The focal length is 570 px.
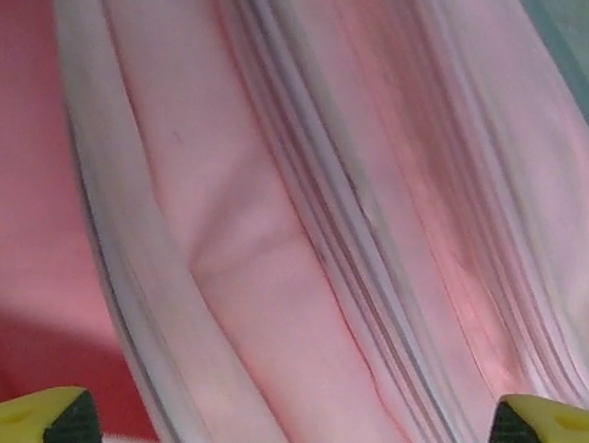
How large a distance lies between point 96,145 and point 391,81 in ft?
0.272

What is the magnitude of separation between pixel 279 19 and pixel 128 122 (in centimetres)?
4.8

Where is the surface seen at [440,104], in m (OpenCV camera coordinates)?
(0.041, -0.033, 0.159)

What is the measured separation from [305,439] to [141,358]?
0.054 m

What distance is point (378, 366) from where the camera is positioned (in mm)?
168

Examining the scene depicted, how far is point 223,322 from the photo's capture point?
0.154m

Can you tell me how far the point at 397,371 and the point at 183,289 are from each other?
68 mm

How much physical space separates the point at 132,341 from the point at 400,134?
94mm

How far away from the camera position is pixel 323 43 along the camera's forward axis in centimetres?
15.2

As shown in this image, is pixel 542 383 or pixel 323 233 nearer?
pixel 323 233

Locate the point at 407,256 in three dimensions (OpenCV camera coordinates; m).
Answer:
(0.032, 0.010, 0.163)

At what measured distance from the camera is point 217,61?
0.152 m

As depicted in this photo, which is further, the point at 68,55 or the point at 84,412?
the point at 68,55

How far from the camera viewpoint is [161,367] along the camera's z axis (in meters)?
0.148

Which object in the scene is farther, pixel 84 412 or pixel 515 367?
pixel 515 367

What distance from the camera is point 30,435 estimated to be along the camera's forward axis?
74mm

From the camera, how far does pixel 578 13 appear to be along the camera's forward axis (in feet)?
2.031

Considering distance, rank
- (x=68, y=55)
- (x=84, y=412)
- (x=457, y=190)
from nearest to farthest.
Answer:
(x=84, y=412) < (x=68, y=55) < (x=457, y=190)

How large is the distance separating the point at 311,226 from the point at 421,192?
0.035m

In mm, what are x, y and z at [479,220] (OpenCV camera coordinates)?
(54, 0, 166)

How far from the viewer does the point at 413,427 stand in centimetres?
17.6

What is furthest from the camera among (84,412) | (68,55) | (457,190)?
(457,190)

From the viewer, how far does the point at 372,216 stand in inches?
6.22
